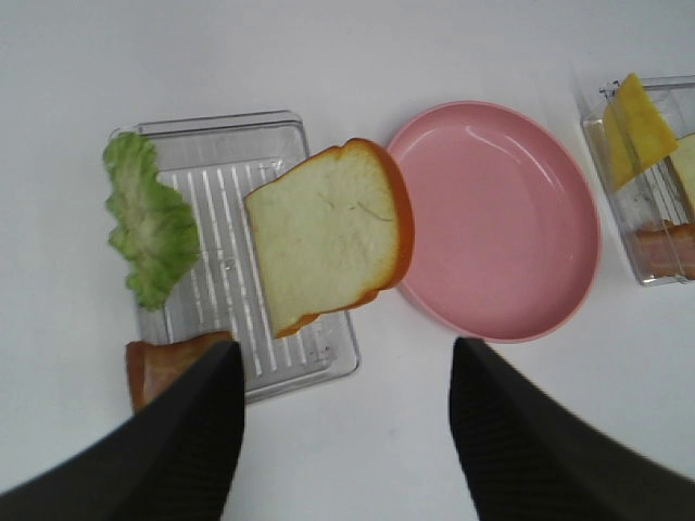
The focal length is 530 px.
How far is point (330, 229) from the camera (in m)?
0.342
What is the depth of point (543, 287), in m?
0.463
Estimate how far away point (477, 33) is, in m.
0.533
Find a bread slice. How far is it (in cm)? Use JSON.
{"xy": [331, 223], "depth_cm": 34.2}
